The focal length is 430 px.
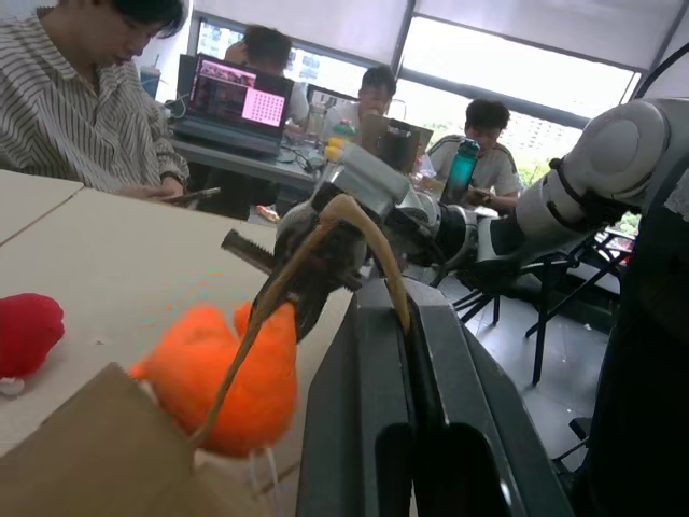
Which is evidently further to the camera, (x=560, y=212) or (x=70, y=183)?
(x=70, y=183)

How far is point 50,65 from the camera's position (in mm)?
835

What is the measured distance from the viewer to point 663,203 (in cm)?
27.2

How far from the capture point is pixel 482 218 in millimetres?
447

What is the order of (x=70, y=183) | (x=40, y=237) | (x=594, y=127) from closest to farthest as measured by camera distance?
(x=594, y=127)
(x=40, y=237)
(x=70, y=183)

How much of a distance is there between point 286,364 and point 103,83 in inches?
37.47

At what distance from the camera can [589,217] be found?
1.164ft

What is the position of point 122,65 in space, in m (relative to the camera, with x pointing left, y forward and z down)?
(0.497, 0.954, -0.447)

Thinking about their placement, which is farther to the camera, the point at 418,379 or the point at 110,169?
the point at 110,169

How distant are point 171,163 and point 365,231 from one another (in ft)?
3.759

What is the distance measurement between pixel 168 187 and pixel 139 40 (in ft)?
1.009

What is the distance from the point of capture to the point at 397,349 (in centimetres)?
6.8

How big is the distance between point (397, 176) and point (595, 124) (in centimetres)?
18.3

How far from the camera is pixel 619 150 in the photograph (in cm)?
30.9

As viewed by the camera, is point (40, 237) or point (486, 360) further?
point (40, 237)

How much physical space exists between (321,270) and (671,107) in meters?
0.271

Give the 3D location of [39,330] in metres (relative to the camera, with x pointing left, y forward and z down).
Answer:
(0.233, 0.326, 0.052)

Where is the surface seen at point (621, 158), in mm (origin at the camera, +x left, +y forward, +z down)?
(-205, 309, -76)

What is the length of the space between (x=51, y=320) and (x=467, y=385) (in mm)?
371

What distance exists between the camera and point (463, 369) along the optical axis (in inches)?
2.52

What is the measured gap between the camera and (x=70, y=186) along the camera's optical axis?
2.273ft

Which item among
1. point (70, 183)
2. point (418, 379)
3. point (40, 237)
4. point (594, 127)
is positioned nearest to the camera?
point (418, 379)

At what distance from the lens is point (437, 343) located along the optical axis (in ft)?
0.221
